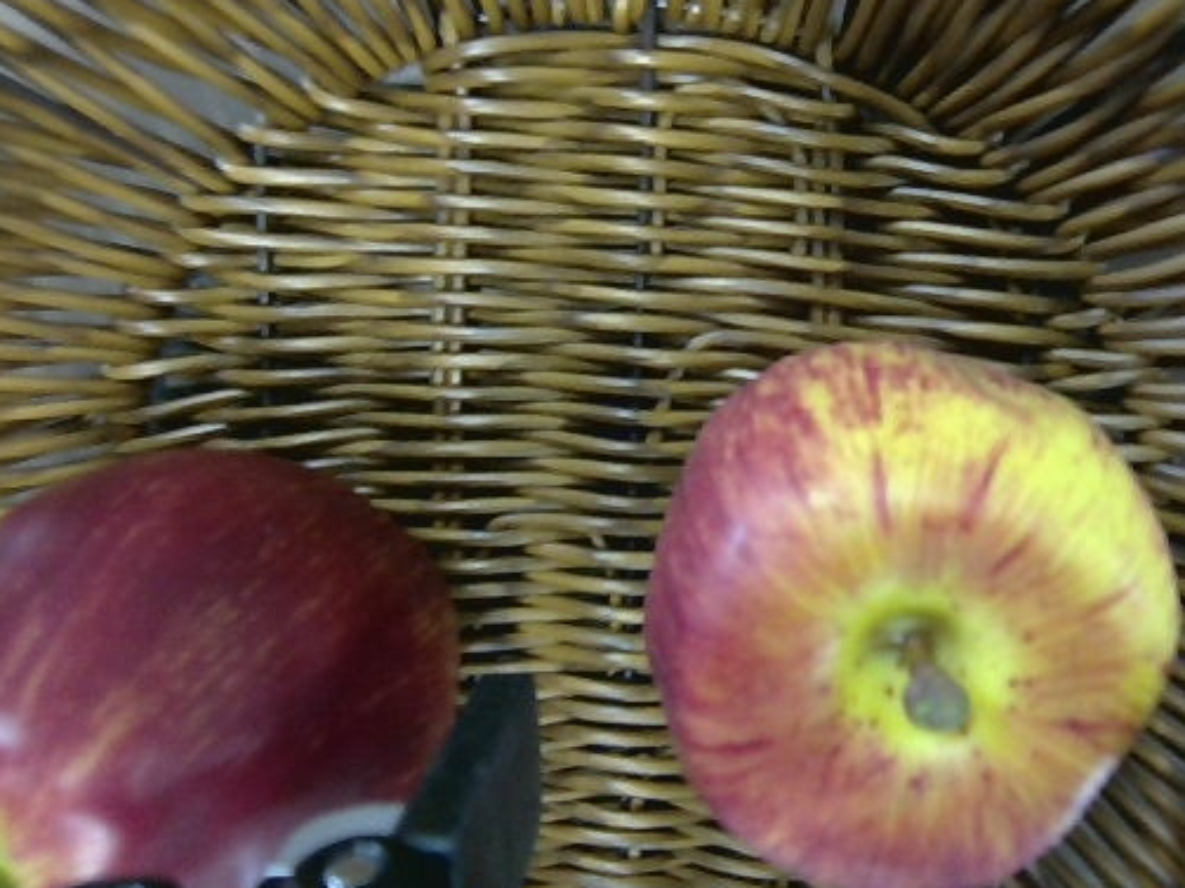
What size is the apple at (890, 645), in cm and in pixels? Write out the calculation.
Physical span ~ 6.5 cm
Edge pixels: (784, 867), (1019, 377)
Span in pixels = sqrt((1019 - 784)**2 + (867 - 377)**2) = 543 px
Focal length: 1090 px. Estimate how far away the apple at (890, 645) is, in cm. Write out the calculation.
Depth = focal length * physical span / span in pixels = 1090 * 6.5 / 543 = 13.0 cm
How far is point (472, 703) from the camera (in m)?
0.14
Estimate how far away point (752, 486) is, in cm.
12.4
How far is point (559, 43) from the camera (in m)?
0.17
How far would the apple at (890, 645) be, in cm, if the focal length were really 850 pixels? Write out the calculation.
Depth = focal length * physical span / span in pixels = 850 * 6.5 / 543 = 10.2 cm
